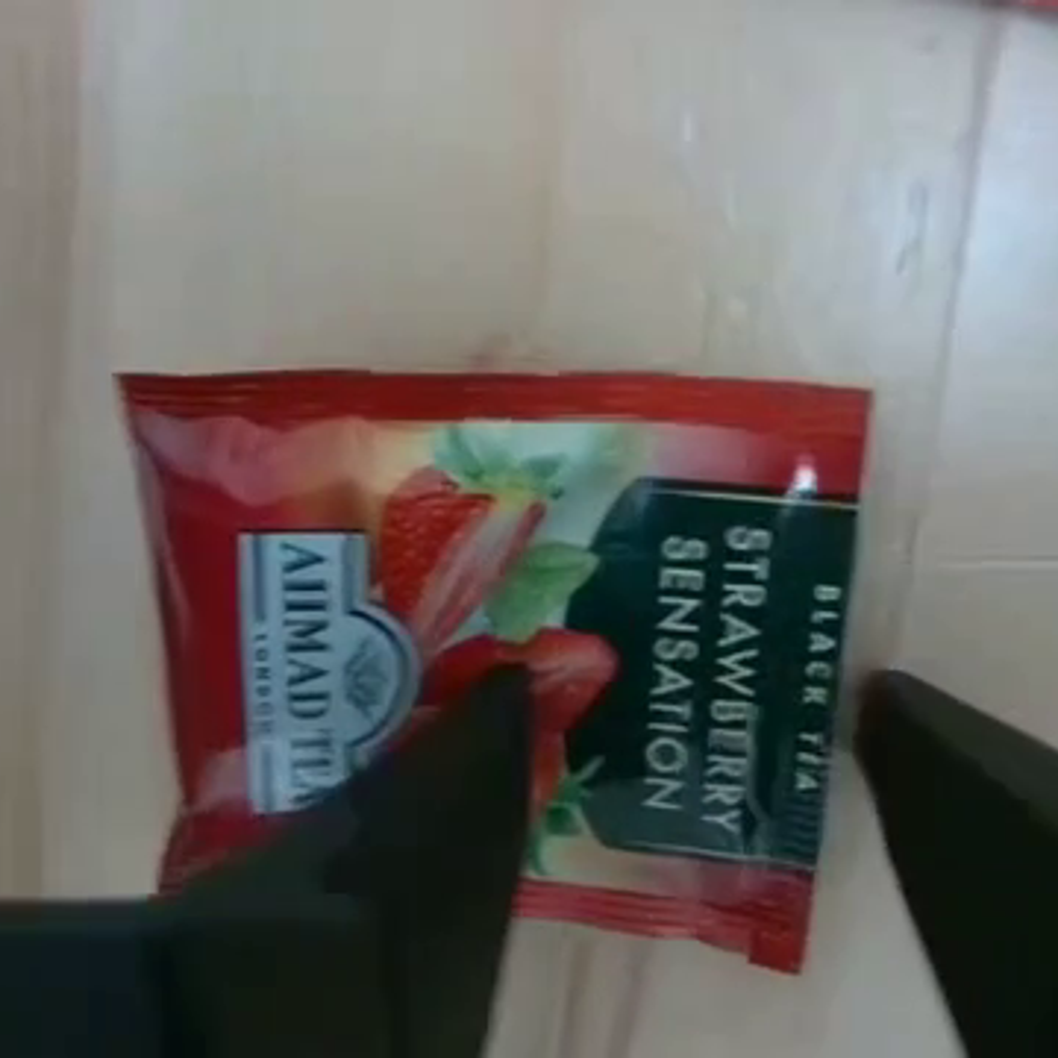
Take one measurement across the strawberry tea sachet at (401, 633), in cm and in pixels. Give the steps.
Physical size ≈ 6.4 cm
Endpoints: (162, 608), (840, 681)
Size in the image = √((840 − 162)² + (681 − 608)²) = 682 px
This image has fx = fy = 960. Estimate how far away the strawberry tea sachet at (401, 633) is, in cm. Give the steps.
Depth = focal length × physical size / size in the image = 960 × 6.4 / 682 = 9.0 cm
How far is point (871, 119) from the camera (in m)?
0.087
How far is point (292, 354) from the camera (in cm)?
9.2
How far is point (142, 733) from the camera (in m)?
0.101
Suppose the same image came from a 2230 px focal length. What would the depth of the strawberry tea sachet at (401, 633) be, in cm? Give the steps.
Depth = focal length × physical size / size in the image = 2230 × 6.4 / 682 = 20.9 cm
